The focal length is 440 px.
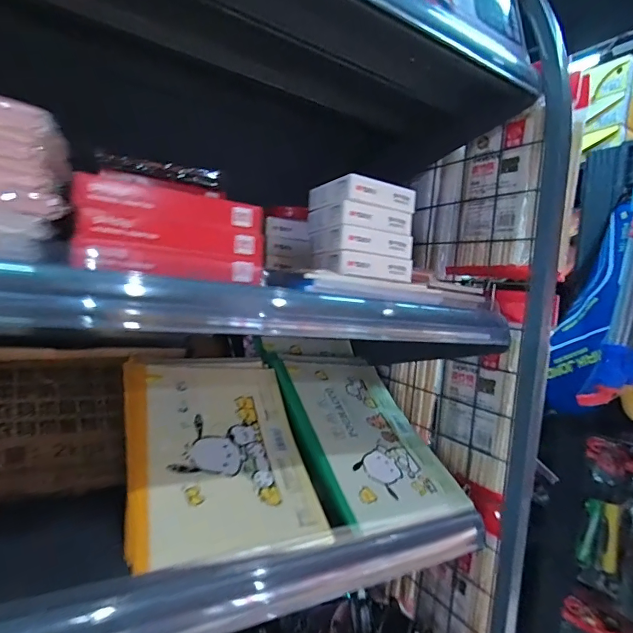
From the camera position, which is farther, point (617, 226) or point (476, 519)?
point (617, 226)

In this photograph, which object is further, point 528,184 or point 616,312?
point 616,312

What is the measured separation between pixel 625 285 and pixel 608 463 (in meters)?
0.575

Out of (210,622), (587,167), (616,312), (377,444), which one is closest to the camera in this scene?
(210,622)

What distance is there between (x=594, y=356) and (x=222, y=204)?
58.63 inches

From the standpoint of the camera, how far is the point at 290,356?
25.60 inches

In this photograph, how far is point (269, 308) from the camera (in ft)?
1.227

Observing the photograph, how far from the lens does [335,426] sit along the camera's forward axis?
56.7cm

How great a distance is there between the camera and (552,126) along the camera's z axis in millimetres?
498

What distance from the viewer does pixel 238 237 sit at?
0.368m

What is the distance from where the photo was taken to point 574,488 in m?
1.595

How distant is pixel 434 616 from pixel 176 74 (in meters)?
0.846

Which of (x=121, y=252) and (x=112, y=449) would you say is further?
(x=112, y=449)

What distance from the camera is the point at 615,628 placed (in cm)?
136.9

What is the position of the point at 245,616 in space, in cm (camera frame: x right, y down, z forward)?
(-5.9, 24.9, 36.4)

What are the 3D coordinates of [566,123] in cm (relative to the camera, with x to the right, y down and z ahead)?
(27.9, -21.5, 48.8)

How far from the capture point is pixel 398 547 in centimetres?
45.8

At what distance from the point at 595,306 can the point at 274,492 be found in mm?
1457

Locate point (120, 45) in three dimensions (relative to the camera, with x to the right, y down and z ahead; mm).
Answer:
(-262, -362, 585)

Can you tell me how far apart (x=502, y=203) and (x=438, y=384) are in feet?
0.858

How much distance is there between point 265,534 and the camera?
41.5 cm

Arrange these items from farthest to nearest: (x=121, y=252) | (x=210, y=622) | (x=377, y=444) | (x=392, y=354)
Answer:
(x=392, y=354), (x=377, y=444), (x=210, y=622), (x=121, y=252)

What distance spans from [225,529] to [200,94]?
0.584 m
